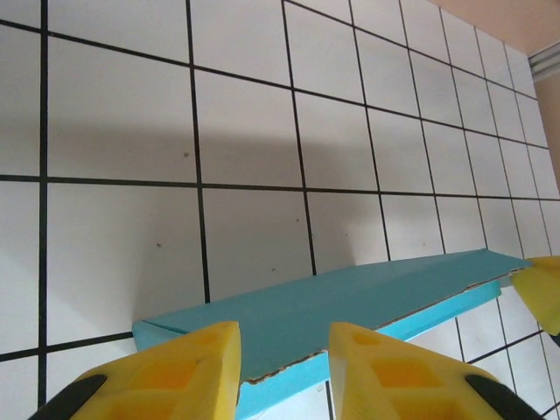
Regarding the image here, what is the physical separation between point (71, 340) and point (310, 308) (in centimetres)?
14.5

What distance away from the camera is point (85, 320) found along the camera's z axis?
0.684 ft

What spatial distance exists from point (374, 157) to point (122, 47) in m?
0.262

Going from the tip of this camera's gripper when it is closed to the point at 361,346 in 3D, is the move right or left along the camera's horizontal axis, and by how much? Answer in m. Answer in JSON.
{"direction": "right", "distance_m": 0.017}

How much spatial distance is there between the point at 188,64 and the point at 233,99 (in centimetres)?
4.4

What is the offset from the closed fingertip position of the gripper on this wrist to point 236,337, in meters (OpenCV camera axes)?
(-0.012, -0.003, -0.008)

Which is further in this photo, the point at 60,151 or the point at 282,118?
the point at 282,118

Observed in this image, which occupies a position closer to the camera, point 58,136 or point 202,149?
point 58,136

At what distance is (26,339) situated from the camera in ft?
0.629

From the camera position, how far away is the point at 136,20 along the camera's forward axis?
0.859ft

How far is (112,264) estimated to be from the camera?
0.222 metres

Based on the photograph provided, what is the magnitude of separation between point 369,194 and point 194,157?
188mm

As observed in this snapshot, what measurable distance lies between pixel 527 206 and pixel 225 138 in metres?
0.527

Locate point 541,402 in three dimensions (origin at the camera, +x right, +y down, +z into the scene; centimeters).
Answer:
(35.5, 25.7, 46.5)

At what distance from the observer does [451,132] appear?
1.559 feet

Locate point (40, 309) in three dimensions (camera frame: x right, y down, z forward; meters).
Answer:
(-0.137, 0.056, 0.198)

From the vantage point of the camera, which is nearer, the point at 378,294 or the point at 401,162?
the point at 378,294

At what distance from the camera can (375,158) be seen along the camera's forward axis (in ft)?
1.244

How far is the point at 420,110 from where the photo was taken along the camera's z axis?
1.454ft

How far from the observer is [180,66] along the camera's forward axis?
0.900ft

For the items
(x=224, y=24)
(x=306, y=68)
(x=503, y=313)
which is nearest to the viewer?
(x=224, y=24)

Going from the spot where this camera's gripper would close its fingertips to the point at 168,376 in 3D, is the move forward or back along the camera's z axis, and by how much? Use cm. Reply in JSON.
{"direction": "back", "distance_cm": 2.2}

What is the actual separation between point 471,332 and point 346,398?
0.418 m

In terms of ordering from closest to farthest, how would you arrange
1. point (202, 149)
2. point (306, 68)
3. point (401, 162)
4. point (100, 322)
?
point (100, 322) < point (202, 149) < point (306, 68) < point (401, 162)

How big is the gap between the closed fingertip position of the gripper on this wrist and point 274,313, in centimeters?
7.5

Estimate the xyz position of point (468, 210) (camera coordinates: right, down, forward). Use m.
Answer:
(0.254, -0.002, 0.460)

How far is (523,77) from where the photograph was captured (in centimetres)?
65.3
